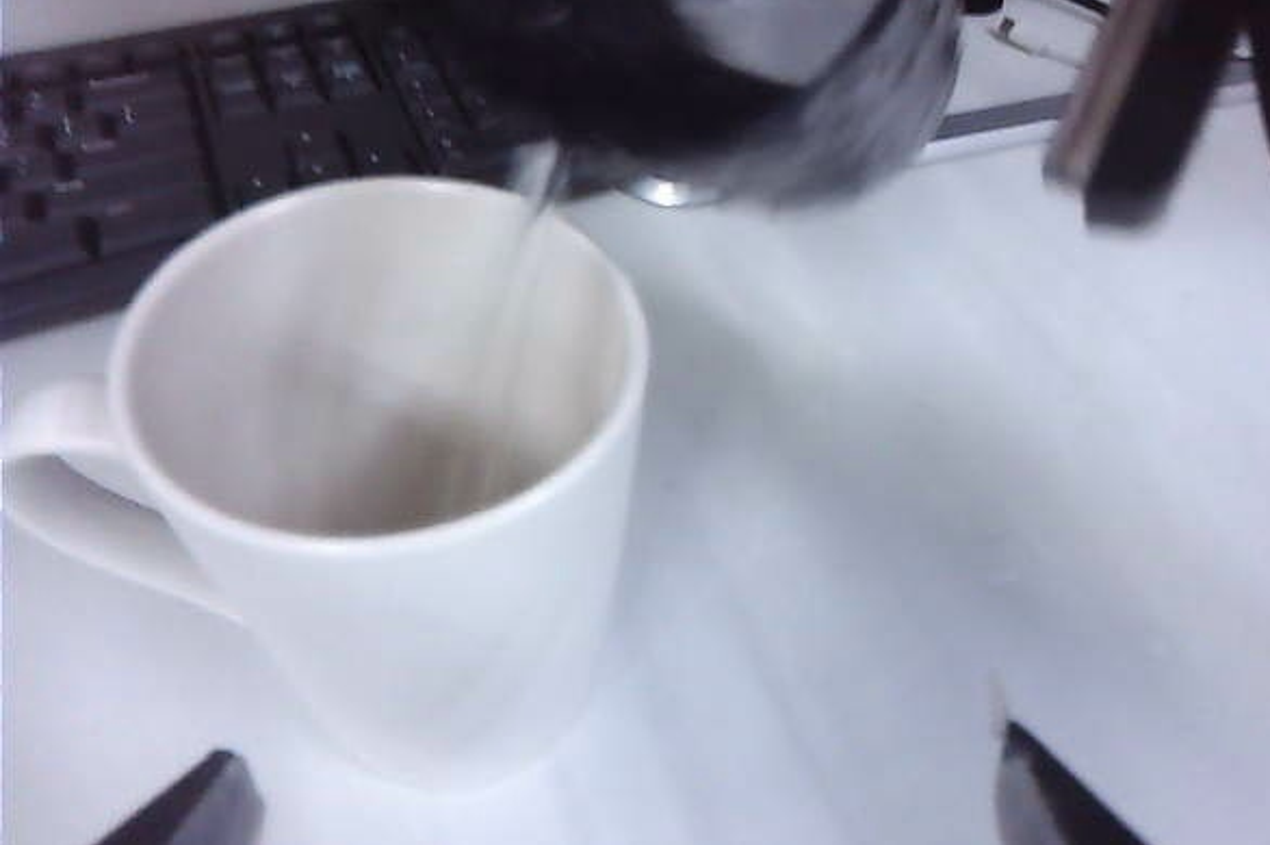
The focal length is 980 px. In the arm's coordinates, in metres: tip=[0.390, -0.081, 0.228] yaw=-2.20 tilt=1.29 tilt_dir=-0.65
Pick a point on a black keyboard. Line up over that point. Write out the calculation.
Black keyboard: at (217, 113)
Spot straight below the gripper: below the picture
Offset right in the picture ≈ -0.158 m
Offset up in the picture ≈ 0.261 m
Picture right, in the arm's axes = (cos(yaw), sin(yaw)) = (cos(-2.20), sin(-2.20)) = (-0.589, -0.808)
Picture up, in the arm's axes = (-sin(yaw), cos(yaw)) = (0.808, -0.589)
Move = offset right × picture right + offset up × picture up = -0.158 × (-0.589, -0.808) + 0.261 × (0.808, -0.589) = (0.304, -0.026) m
Goal = tip + move = (0.390, -0.081) + (0.304, -0.026) = (0.694, -0.107) m
Length of the move = √(0.304² + (-0.026)²) = 0.305 m
Lined up before moving (within 0.02 m)? 0.305 ≥ 0.02, so no
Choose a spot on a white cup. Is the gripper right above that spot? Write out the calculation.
White cup: at (391, 503)
Spot straight below the gripper: below the picture
Offset right in the picture ≈ -0.062 m
Offset up in the picture ≈ 0.103 m
Picture right, in the arm's axes = (cos(yaw), sin(yaw)) = (cos(-2.20), sin(-2.20)) = (-0.589, -0.808)
Picture up, in the arm's axes = (-sin(yaw), cos(yaw)) = (0.808, -0.589)
Move = offset right × picture right + offset up × picture up = -0.062 × (-0.589, -0.808) + 0.103 × (0.808, -0.589) = (0.120, -0.011) m
Goal = tip + move = (0.390, -0.081) + (0.120, -0.011) = (0.510, -0.092) m
Length of the move = √(0.120² + (-0.011)²) = 0.121 m
Lined up (within 0.02 m)? 0.121 ≥ 0.02, so no
